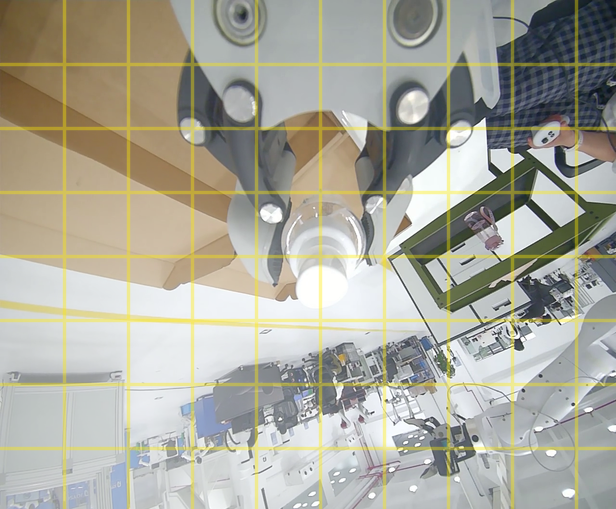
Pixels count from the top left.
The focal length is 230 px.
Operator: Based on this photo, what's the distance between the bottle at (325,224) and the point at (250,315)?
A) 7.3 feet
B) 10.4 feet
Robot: A
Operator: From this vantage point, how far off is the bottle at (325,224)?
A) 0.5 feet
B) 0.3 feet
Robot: B
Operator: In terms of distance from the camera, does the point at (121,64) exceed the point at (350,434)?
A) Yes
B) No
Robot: B
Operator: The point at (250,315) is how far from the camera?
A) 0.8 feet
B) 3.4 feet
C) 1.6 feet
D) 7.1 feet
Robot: D
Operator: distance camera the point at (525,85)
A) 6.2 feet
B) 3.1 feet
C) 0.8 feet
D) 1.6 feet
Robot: D
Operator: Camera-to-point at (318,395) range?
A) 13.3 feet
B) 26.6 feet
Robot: A
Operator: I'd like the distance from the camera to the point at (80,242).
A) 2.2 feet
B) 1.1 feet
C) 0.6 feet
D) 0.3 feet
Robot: B
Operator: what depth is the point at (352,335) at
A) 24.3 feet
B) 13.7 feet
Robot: B
